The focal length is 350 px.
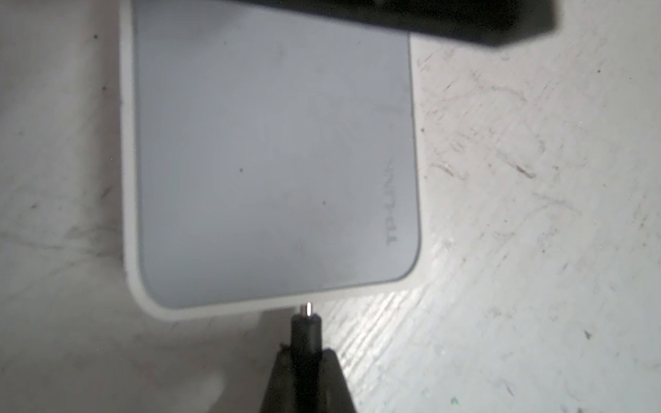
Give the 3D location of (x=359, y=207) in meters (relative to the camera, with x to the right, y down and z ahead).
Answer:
(0.006, 0.000, 0.086)

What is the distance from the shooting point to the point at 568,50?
13.0cm

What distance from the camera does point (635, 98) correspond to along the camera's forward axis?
0.140 m

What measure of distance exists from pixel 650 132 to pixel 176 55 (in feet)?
0.565

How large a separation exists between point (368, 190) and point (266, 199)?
2.5cm

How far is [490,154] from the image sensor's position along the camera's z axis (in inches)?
4.76

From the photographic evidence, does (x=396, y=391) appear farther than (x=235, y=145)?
Yes

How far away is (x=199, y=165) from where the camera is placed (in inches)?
2.92

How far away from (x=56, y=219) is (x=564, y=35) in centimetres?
17.1

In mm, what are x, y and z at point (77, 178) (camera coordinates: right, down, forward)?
(-64, -7, 84)

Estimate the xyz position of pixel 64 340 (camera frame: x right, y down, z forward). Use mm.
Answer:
(-66, 30, 86)

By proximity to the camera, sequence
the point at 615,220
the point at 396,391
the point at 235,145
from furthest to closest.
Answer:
the point at 615,220 → the point at 396,391 → the point at 235,145

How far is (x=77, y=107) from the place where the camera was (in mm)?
83

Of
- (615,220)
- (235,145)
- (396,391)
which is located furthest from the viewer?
(615,220)

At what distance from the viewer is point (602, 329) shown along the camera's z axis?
0.139m

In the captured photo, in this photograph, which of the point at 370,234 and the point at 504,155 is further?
the point at 504,155

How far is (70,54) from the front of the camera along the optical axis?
0.267 ft

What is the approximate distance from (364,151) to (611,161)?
0.108m

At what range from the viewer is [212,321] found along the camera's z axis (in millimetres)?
97

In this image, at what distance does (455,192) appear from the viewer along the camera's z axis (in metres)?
0.118

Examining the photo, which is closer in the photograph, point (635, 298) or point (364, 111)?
point (364, 111)

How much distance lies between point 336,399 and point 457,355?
0.057 m
